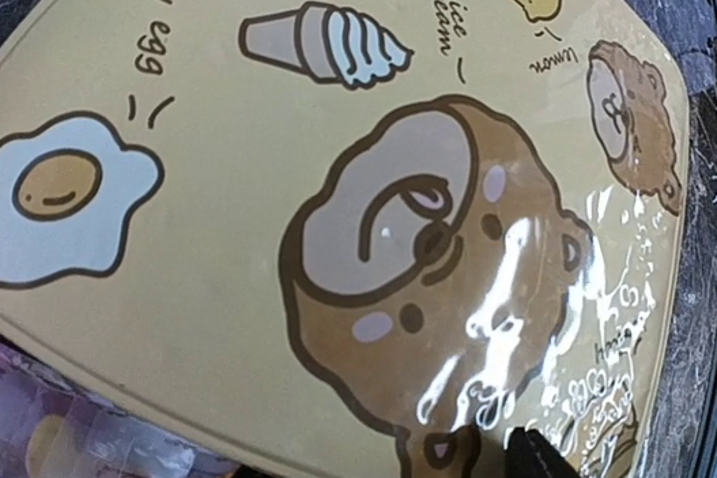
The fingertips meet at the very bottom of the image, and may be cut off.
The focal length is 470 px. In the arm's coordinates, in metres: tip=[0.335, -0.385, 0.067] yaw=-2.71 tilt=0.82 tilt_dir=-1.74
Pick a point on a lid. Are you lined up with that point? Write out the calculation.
Lid: pixel (328, 153)
Spot straight below the gripper: (402, 456)
Gap right in the picture ≈ -0.020 m
Gap up in the picture ≈ 0.063 m
Picture right, in the arm's axes = (cos(yaw), sin(yaw)) = (cos(-2.71), sin(-2.71)) = (-0.908, -0.418)
Picture up, in the arm's axes = (-sin(yaw), cos(yaw)) = (0.418, -0.908)
Move = gap right · picture right + gap up · picture up = -0.020 · (-0.908, -0.418) + 0.063 · (0.418, -0.908) = (0.044, -0.049) m
Target = tip + move = (0.335, -0.385) + (0.044, -0.049) = (0.379, -0.434) m
Length of the move = √(0.044² + (-0.049)²) = 0.066 m
Lined up (within 0.02 m)? 0.066 ≥ 0.02, so no
